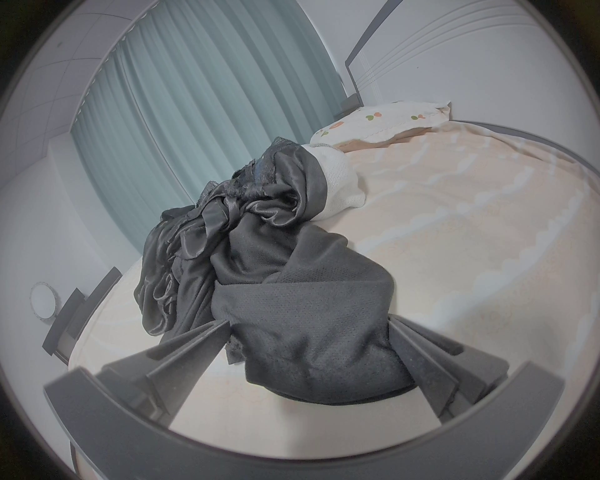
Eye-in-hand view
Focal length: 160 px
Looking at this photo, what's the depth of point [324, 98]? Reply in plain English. Point [324, 98] appears at a camera distance of 104.0 centimetres.
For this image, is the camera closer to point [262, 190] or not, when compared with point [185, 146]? yes
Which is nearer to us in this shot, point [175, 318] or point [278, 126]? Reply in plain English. Point [175, 318] and point [278, 126] differ in depth, and the closer of them is point [175, 318].
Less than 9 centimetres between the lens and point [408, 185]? no
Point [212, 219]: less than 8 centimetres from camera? no
